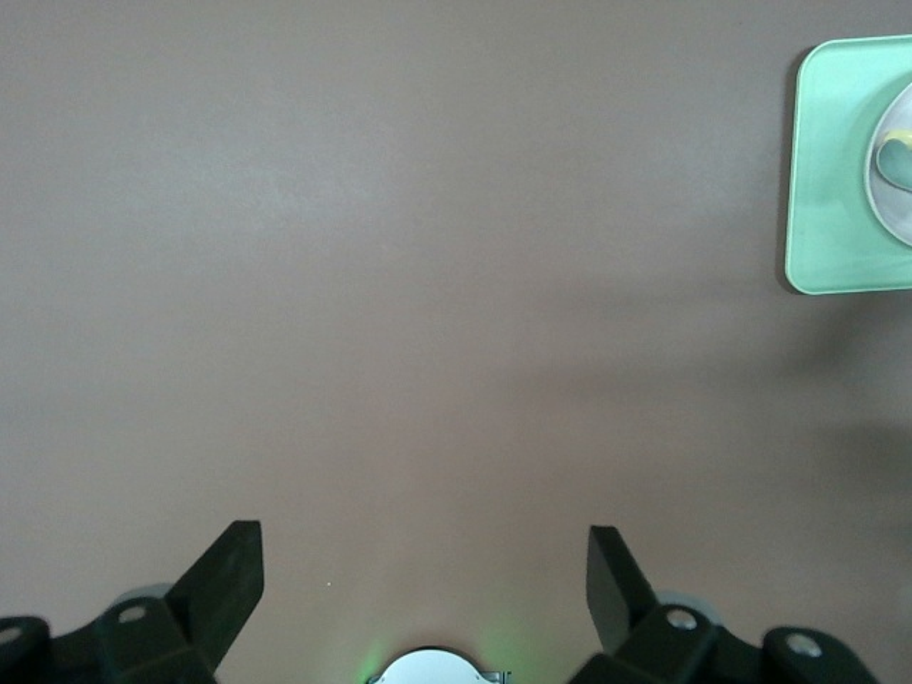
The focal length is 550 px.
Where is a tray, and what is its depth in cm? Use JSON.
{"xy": [841, 250], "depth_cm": 62.3}
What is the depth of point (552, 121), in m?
0.596
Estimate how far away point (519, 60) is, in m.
0.583
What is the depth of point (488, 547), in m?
0.698
